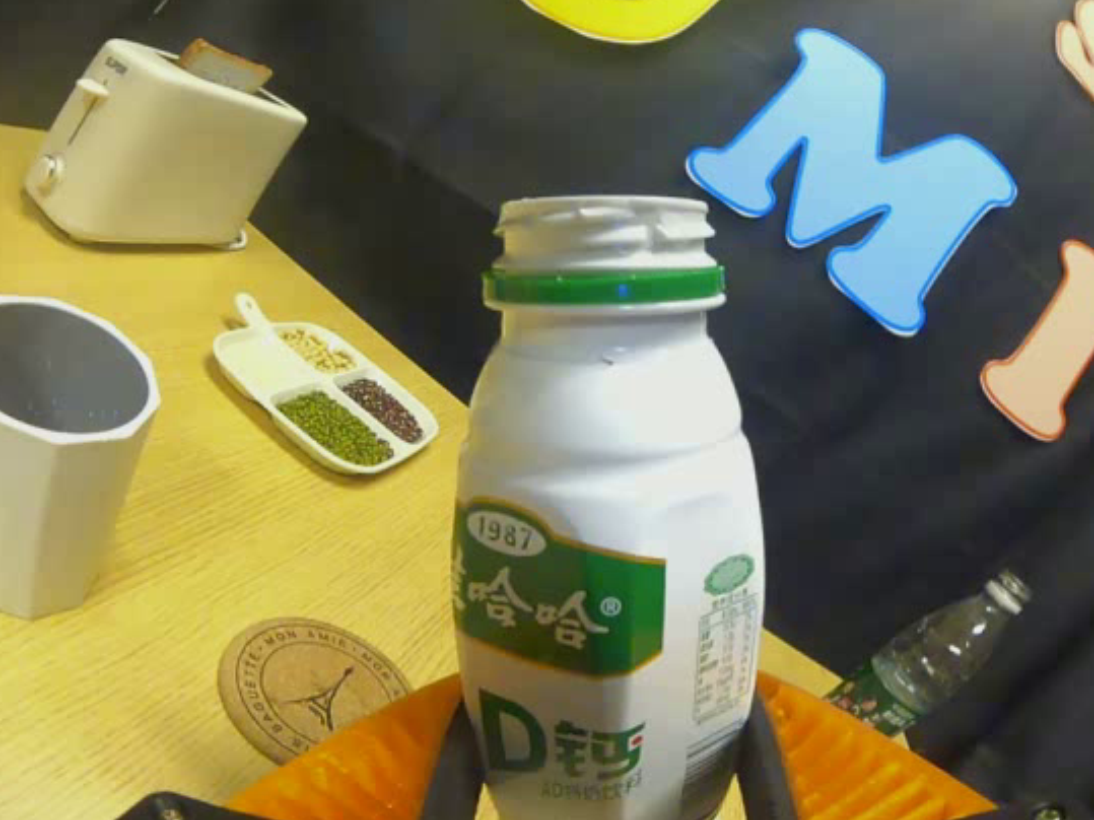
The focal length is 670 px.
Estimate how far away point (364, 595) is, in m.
0.364
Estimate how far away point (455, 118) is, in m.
0.781
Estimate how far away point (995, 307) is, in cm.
78.2
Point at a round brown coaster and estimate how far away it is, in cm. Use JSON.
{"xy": [309, 680], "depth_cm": 27.3}
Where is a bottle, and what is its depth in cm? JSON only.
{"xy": [607, 542], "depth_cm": 9.1}
